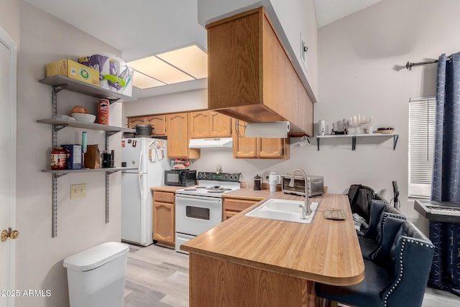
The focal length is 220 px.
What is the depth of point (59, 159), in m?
1.596
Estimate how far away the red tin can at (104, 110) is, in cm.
192.8
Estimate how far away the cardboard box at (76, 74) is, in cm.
160.5
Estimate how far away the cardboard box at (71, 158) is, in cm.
165.5
